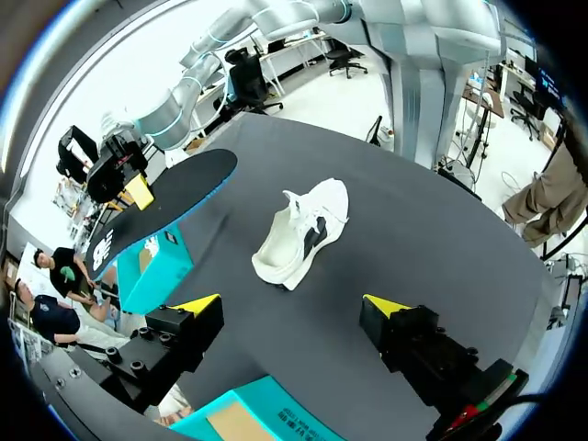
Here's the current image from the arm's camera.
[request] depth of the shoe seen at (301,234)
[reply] 36.8 cm
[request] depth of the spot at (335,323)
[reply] 35.3 cm
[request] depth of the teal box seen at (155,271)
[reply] 45.4 cm
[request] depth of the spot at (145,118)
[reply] 25.6 cm
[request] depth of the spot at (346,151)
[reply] 55.7 cm
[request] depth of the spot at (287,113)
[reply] 221.6 cm
